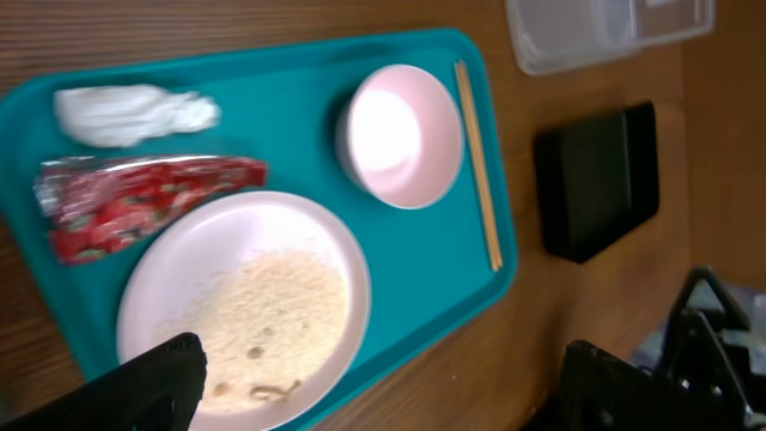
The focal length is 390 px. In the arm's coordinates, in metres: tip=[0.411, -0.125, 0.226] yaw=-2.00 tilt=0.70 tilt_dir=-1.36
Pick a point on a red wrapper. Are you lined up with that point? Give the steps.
Red wrapper: pixel (110, 199)
Where the gripper would land if lowered straight down: (208, 246)
Offset right in the image: about -0.057 m
Offset up in the image: about 0.034 m
Image right, in the arm's axes = (cos(yaw), sin(yaw)) = (cos(-2.00), sin(-2.00)) = (-0.416, -0.909)
Image up, in the arm's axes = (-sin(yaw), cos(yaw)) = (0.909, -0.416)
Move = offset right * image right + offset up * image up = -0.057 * (-0.416, -0.909) + 0.034 * (0.909, -0.416) = (0.055, 0.038) m
New position = tip + move = (0.411, -0.125) + (0.055, 0.038) = (0.466, -0.087) m
Distance to move = sqrt(0.055^2 + 0.038^2) = 0.067 m
Lined up (within 0.02 m)? 0.067 >= 0.02, so no
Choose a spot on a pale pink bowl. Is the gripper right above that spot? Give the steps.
Pale pink bowl: pixel (400, 126)
Where the gripper would land if lowered straight down: (208, 246)
Offset right in the image: about 0.164 m
Offset up in the image: about 0.100 m
Image right, in the arm's axes = (cos(yaw), sin(yaw)) = (cos(-2.00), sin(-2.00)) = (-0.416, -0.909)
Image up, in the arm's axes = (-sin(yaw), cos(yaw)) = (0.909, -0.416)
Move = offset right * image right + offset up * image up = 0.164 * (-0.416, -0.909) + 0.100 * (0.909, -0.416) = (0.023, -0.191) m
New position = tip + move = (0.411, -0.125) + (0.023, -0.191) = (0.434, -0.316) m
Distance to move = sqrt(0.023^2 + (-0.191)^2) = 0.192 m
Lined up (within 0.02 m)? 0.192 >= 0.02, so no
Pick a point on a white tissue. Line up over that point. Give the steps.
White tissue: pixel (110, 115)
Where the gripper would land if lowered straight down: (208, 246)
Offset right in the image: about -0.056 m
Offset up in the image: about 0.083 m
Image right, in the arm's axes = (cos(yaw), sin(yaw)) = (cos(-2.00), sin(-2.00)) = (-0.416, -0.909)
Image up, in the arm's axes = (-sin(yaw), cos(yaw)) = (0.909, -0.416)
Move = offset right * image right + offset up * image up = -0.056 * (-0.416, -0.909) + 0.083 * (0.909, -0.416) = (0.099, 0.016) m
New position = tip + move = (0.411, -0.125) + (0.099, 0.016) = (0.510, -0.109) m
Distance to move = sqrt(0.099^2 + 0.016^2) = 0.100 m
Already lined up (within 0.02 m)? 0.100 >= 0.02, so no
